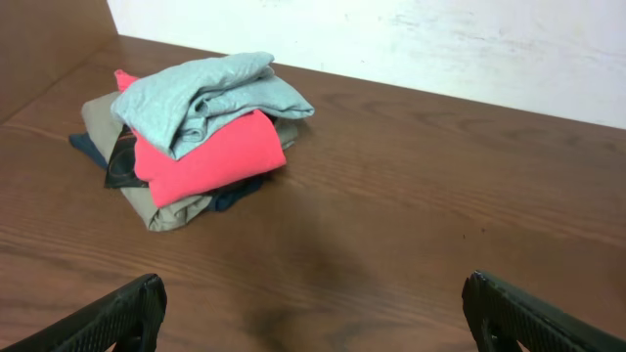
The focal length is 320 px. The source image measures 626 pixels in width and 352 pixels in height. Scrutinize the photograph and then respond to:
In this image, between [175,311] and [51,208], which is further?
[51,208]

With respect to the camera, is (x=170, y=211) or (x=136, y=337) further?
(x=170, y=211)

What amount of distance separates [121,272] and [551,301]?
56.4 cm

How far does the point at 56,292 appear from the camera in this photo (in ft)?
1.199

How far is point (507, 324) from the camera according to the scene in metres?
0.076

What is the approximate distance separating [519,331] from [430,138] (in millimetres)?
588

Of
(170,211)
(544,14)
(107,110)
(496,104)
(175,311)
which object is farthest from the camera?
(496,104)

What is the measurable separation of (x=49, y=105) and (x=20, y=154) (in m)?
0.126

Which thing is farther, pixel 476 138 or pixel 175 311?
pixel 476 138

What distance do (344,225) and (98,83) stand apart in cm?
55.6

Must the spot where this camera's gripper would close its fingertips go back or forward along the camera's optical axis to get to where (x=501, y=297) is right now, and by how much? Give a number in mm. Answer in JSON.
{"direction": "back", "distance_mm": 18}

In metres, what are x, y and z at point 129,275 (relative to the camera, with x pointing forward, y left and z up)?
(0.388, 0.229, -0.122)

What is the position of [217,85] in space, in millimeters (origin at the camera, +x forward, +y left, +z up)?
(383, 119, 110)

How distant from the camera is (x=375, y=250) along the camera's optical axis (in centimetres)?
44.9

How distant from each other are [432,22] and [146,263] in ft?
2.108

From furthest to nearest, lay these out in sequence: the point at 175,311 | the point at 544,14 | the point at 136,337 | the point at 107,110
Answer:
the point at 544,14 → the point at 107,110 → the point at 175,311 → the point at 136,337

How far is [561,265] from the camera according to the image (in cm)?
46.8

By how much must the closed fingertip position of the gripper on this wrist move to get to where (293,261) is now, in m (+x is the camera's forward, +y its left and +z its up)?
(0.329, 0.028, -0.080)

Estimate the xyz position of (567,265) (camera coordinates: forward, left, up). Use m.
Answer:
(0.469, -0.376, -0.133)

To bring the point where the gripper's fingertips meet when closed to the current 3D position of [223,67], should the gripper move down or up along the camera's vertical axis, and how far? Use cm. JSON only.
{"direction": "up", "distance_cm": 16.7}

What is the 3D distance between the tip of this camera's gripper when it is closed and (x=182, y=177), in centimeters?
32.9

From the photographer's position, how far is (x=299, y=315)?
38.1 centimetres

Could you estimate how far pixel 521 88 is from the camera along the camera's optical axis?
2.226 feet

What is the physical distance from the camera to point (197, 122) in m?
0.377

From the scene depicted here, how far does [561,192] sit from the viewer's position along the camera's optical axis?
0.566 m

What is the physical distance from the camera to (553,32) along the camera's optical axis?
59.5 centimetres

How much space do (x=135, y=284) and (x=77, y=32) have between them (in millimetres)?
772
